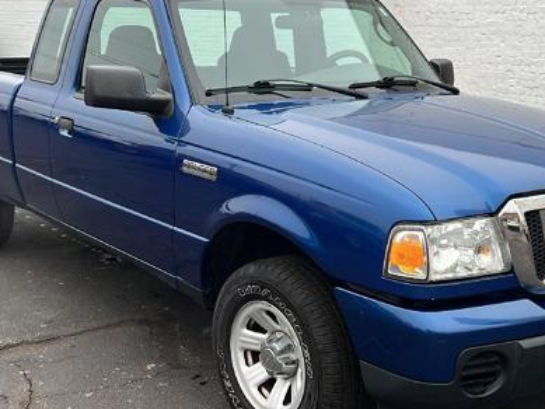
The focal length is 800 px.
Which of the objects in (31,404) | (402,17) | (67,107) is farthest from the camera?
(402,17)

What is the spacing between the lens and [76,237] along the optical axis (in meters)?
4.57

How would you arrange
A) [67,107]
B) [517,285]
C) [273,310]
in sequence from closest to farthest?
[517,285]
[273,310]
[67,107]

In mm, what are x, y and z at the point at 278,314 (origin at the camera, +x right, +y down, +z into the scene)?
(22, 419, 3054)

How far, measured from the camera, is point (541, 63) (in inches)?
349

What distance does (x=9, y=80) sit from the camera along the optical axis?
500 cm

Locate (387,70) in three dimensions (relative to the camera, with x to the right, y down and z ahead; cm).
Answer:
(60, -70, 412)

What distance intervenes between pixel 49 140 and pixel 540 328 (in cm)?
292

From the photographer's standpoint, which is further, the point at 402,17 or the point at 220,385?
the point at 402,17

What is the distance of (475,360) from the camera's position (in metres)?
2.54

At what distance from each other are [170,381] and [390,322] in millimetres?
1609

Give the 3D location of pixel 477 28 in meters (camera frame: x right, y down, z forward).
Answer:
(2.46, -2.11, 9.43)

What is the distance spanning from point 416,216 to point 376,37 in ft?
6.60

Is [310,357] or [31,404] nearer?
[310,357]

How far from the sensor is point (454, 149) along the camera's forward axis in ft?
9.52

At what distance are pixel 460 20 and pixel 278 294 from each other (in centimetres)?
747

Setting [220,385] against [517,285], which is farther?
[220,385]

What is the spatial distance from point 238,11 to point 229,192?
1161 millimetres

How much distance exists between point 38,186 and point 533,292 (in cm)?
308

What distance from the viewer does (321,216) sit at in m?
2.77

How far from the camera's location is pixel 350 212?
2682 mm

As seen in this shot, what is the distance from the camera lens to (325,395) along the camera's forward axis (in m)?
2.84

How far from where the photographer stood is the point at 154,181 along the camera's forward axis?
3.62m
